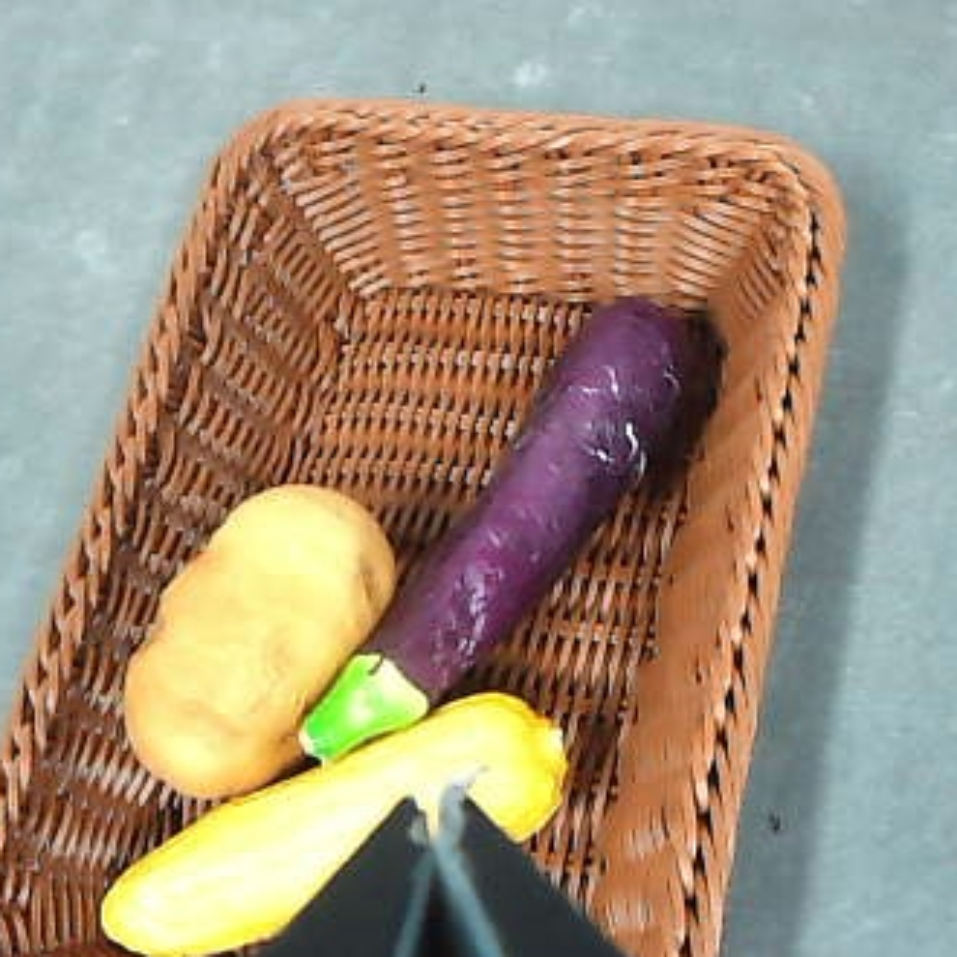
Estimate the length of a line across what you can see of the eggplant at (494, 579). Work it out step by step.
Actual span ≈ 15.1 cm
Endpoints: (387, 732), (683, 313)
Apparent span = √((683 − 387)² + (732 − 313)²) = 513 px
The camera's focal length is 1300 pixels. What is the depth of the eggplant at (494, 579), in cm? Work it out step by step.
Distance from the camera = focal length × actual span / apparent span = 1300 × 15.1 / 513 = 38.3 cm
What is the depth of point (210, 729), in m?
0.341
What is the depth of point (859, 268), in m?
0.427
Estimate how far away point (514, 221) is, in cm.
41.1
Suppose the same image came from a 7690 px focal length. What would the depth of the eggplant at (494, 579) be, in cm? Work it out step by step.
Distance from the camera = focal length × actual span / apparent span = 7690 × 15.1 / 513 = 226.4 cm
